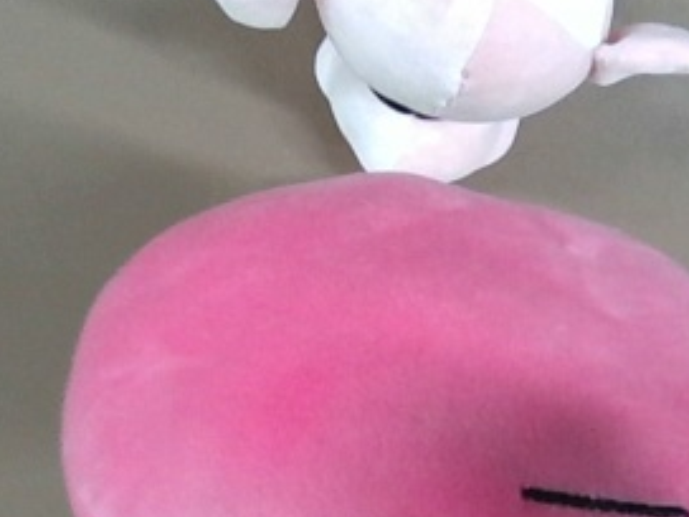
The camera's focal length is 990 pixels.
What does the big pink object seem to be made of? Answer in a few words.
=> Soft plush fabric
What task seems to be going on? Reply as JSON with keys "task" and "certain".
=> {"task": "possibly handling or picking up stuffed toys", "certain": false}
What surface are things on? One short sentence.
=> They are on a plain grayish-brown surface.
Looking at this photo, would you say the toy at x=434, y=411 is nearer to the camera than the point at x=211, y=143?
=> Yes.
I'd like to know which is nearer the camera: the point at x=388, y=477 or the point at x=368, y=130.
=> point at x=388, y=477
